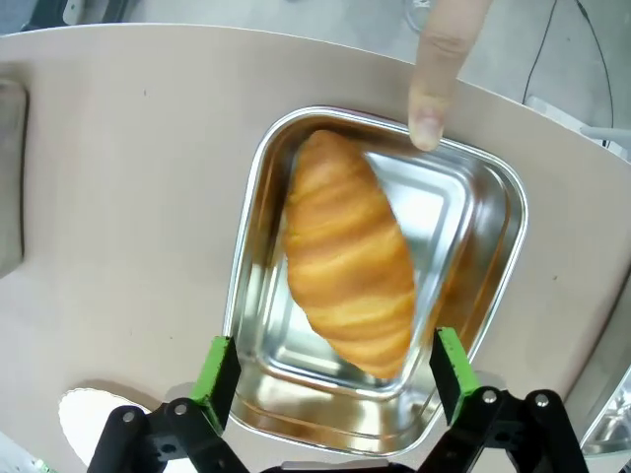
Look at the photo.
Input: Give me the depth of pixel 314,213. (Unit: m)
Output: 0.168
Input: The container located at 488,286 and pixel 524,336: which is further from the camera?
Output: pixel 524,336
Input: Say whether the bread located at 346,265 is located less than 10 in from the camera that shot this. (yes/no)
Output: yes
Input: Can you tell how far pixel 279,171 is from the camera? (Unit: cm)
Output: 18.2
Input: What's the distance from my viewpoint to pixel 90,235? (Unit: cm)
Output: 23.1
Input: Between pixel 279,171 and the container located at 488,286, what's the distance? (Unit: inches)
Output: 4.8
